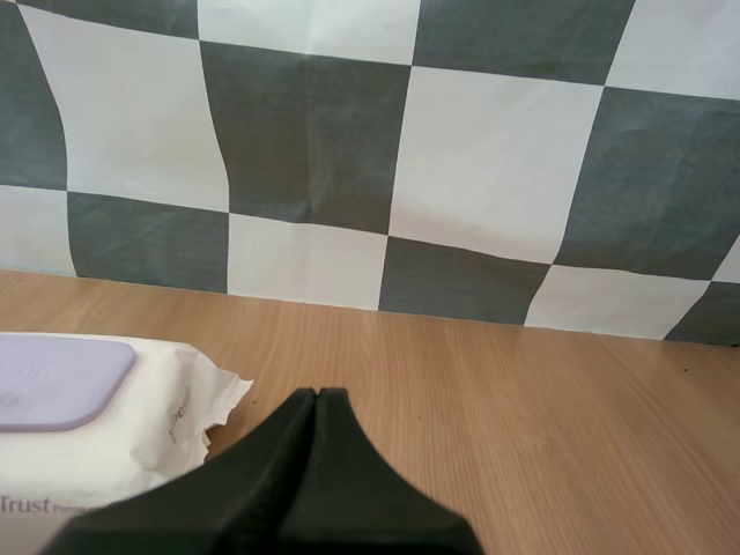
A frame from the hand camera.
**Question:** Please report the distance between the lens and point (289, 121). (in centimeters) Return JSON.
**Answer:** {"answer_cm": 36.4}

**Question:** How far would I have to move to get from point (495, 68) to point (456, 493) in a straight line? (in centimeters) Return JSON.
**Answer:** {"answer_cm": 30.3}

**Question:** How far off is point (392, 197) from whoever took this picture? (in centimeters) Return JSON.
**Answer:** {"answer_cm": 39.6}

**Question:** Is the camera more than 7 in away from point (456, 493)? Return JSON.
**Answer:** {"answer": true}

